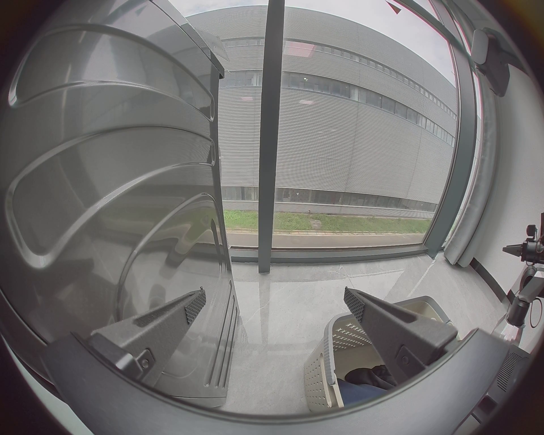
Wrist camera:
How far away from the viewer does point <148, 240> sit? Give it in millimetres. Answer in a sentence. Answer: The scene depth at point <148, 240> is 114 millimetres.
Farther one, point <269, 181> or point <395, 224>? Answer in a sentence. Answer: In terms of distance to the camera, between point <269, 181> and point <395, 224> the larger belongs to point <395, 224>.
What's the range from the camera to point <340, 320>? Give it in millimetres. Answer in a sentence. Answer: Point <340, 320> appears at a camera distance of 268 millimetres.
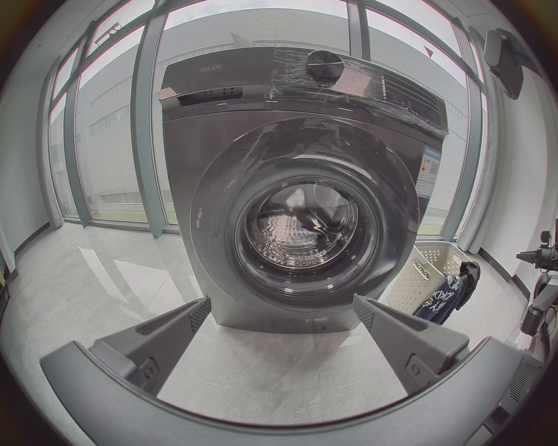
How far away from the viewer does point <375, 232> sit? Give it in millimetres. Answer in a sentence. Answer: The scene depth at point <375, 232> is 292 millimetres.
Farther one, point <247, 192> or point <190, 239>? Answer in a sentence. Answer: In terms of distance to the camera, between point <247, 192> and point <190, 239> the larger belongs to point <190, 239>.
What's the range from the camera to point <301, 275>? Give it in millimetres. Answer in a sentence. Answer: Point <301, 275> appears at a camera distance of 428 millimetres.
